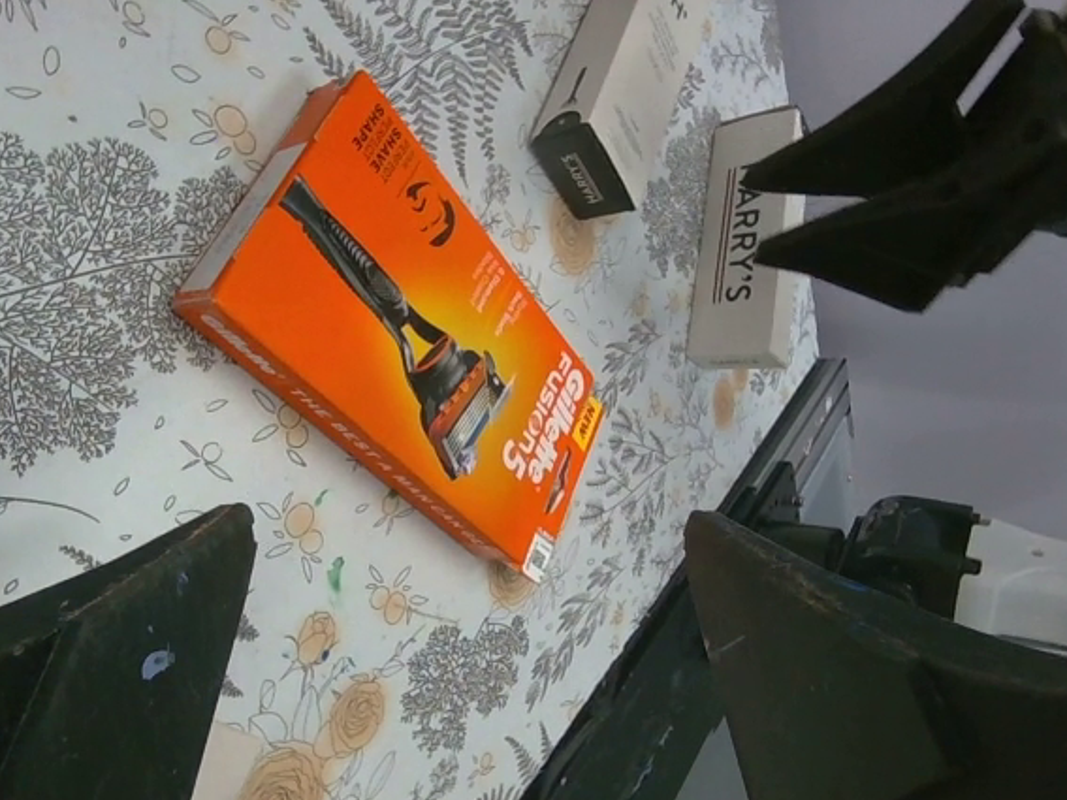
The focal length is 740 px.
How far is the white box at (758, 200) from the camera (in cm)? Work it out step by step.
Real size ≈ 17.2 cm
Opposite edges: (740, 366), (768, 111)
Size in pixels = √((768 − 740)² + (366 − 111)²) = 257 px
Distance from the camera = focal length × real size ÷ size in pixels = 740 × 17.2 ÷ 257 = 49.5 cm
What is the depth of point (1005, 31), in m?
0.292
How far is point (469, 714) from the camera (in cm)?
33.1
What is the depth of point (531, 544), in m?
0.322
